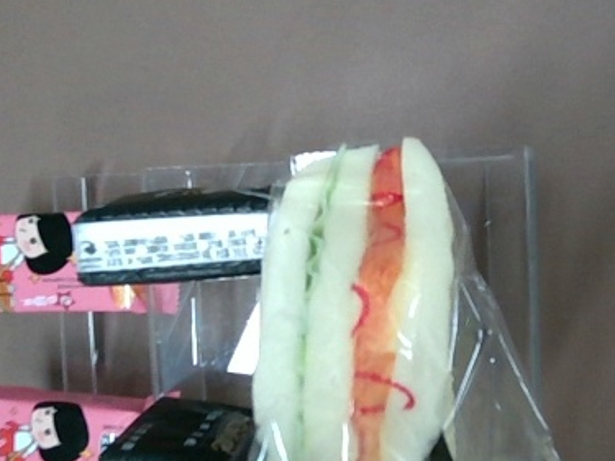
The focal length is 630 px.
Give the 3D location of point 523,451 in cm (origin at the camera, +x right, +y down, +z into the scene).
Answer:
(12.0, 12.3, 33.9)

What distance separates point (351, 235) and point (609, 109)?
0.227 metres

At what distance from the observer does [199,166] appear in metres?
0.372

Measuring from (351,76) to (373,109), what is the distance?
0.072 ft

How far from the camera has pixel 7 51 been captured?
0.396 meters

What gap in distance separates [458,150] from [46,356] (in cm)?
27.3

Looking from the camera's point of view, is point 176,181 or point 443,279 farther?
point 176,181

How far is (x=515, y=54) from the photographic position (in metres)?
0.327

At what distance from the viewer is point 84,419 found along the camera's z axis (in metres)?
0.325

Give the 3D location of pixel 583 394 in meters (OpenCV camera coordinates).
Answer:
(0.150, 0.090, 0.330)

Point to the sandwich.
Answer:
[353, 379]

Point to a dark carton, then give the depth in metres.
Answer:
(173, 240), 0.225 metres

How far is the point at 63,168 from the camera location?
392 millimetres

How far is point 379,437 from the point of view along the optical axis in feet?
0.420

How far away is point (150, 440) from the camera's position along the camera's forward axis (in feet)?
0.794

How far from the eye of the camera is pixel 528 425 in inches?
13.29

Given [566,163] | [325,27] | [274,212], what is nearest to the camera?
[274,212]

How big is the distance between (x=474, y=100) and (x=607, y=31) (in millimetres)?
79

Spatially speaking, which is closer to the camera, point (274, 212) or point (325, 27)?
point (274, 212)
